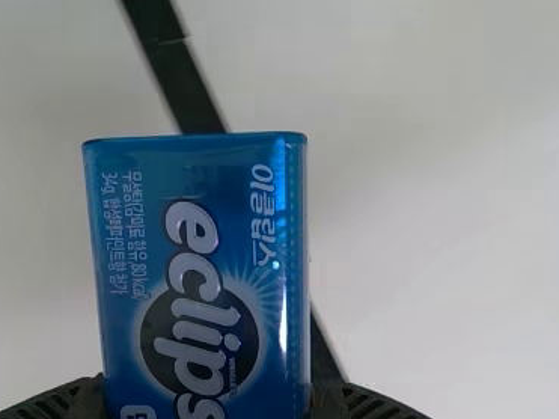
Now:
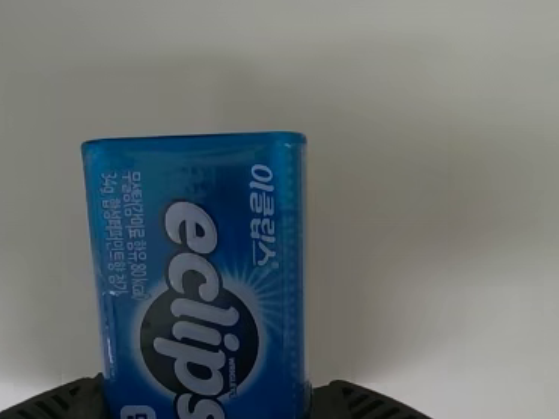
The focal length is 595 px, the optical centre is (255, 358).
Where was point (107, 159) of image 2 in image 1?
moved
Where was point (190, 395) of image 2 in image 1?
moved
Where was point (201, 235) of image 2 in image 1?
moved
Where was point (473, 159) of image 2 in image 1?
out of view
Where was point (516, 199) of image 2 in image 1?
out of view
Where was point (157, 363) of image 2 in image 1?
moved
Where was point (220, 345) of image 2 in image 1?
moved
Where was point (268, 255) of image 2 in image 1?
moved
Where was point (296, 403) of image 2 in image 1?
on the gripper
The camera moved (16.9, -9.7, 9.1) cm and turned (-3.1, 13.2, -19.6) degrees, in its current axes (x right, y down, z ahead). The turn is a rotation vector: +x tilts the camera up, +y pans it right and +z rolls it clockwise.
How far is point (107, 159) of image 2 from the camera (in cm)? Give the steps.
Same point in image 1: it moved, so can't triangulate
Estimated depth ~ 9.6 cm
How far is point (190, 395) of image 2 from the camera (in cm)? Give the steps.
Same point in image 1: it moved, so can't triangulate
Estimated depth ~ 10.5 cm
